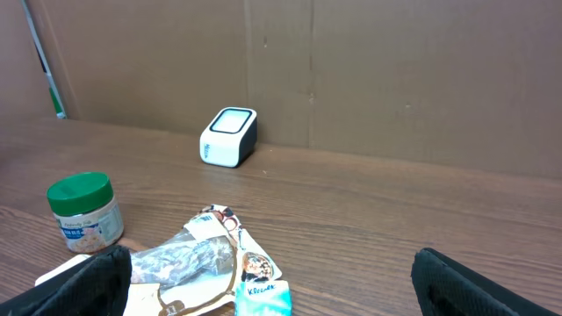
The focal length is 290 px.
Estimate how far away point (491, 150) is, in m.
0.54
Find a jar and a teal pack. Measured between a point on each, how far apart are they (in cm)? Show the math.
Jar: at (81, 197), depth ~ 32.6 cm
Teal pack: at (262, 297), depth ~ 26.6 cm
Offset in the image plane ~ 22.8 cm
Depth offset = 32.6 - 26.6 = 6.0 cm
Distance = sqrt(offset in the image plane**2 + depth offset**2) = sqrt(22.8**2 + 6.0**2) = 23.6 cm
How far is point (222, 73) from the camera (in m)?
0.66
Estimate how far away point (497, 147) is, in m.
0.53
